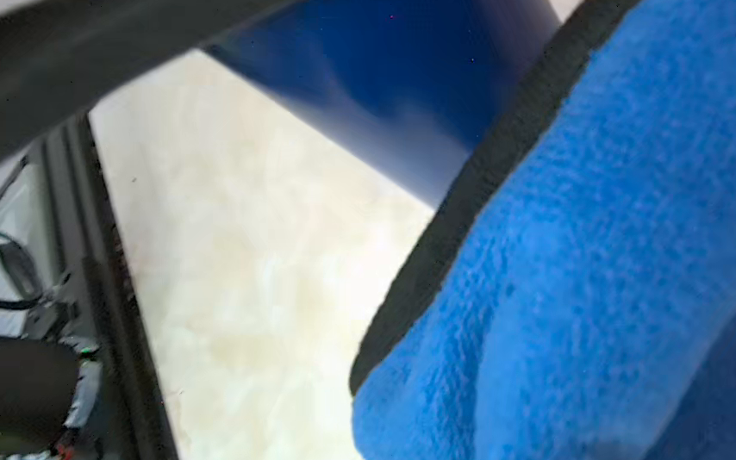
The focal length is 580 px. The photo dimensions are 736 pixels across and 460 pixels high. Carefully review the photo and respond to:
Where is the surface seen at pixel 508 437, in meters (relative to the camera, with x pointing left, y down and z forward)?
(-0.019, 0.026, 0.078)

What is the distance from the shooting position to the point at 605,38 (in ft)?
0.250

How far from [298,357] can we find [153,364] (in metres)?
0.131

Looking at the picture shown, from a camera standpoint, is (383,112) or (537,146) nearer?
(537,146)

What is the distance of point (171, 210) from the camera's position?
1.572ft

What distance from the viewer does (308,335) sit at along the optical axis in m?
0.346

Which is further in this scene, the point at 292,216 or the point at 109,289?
the point at 109,289

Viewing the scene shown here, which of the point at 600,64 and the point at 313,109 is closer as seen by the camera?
the point at 600,64

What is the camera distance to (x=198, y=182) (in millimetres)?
472

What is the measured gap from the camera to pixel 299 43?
0.362ft

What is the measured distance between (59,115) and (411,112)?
6.3 cm

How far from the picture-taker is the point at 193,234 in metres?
0.449

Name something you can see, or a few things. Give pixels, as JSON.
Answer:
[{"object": "blue cloth", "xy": [701, 226]}]

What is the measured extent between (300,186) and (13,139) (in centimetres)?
31.7

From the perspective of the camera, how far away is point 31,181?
2.090 feet

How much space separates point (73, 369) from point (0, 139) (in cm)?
39.0

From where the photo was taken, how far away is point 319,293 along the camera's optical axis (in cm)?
35.2

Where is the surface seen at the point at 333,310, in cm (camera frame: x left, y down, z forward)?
(1.5, 4.0, 34.0)
